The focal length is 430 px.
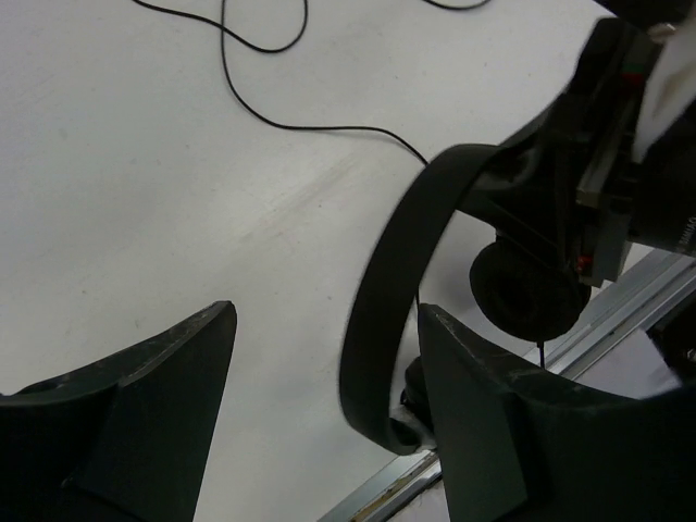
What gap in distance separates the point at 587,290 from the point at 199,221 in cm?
26.3

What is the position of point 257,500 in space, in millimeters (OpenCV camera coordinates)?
(-63, 180, 324)

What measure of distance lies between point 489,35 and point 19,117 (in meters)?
0.375

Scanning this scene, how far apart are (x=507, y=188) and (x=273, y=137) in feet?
0.641

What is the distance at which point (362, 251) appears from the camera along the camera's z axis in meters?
0.339

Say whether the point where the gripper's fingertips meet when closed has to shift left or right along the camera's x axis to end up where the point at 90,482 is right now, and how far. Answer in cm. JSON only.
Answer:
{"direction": "left", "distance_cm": 3.4}

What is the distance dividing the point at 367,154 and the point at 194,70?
5.85 inches

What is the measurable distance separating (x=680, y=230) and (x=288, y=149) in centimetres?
25.7

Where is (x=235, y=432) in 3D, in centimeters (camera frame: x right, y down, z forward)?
(-7.9, 12.7, 32.3)

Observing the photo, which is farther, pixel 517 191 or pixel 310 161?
pixel 310 161

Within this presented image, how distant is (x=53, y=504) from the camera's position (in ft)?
0.205

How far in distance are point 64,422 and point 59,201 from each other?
311 mm

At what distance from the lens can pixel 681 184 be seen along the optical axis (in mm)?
144

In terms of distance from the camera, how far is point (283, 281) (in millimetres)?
331

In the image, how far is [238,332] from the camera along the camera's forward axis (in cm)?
32.6

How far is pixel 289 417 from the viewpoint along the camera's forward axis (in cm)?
32.8

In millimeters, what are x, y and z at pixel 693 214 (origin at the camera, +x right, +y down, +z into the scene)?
(121, -17, 145)

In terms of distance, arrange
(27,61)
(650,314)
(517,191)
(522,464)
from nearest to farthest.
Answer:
(522,464)
(517,191)
(27,61)
(650,314)

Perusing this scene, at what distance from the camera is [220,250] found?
0.326 m

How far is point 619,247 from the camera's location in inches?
6.41

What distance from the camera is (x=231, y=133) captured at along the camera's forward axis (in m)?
0.329

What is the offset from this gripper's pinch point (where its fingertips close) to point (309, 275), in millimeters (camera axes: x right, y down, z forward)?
(-18, -9, 184)

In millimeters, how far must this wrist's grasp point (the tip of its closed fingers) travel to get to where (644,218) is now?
122

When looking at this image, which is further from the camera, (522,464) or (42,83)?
(42,83)

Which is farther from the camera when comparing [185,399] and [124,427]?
[185,399]

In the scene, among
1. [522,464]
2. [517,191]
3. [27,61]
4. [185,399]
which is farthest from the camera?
[27,61]

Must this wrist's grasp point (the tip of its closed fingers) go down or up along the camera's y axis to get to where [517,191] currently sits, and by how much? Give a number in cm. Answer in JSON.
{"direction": "up", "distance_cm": 5.1}
